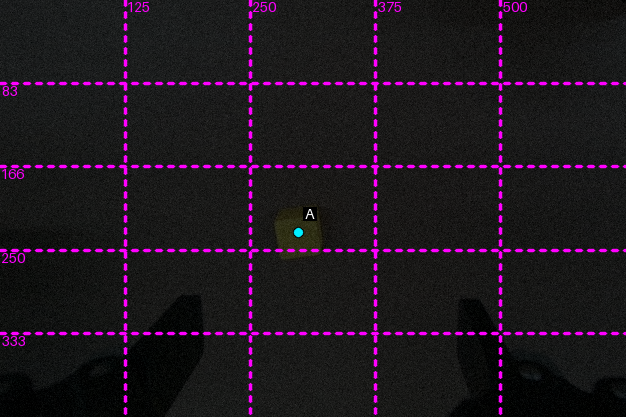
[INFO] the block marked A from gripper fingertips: 14.1 inches
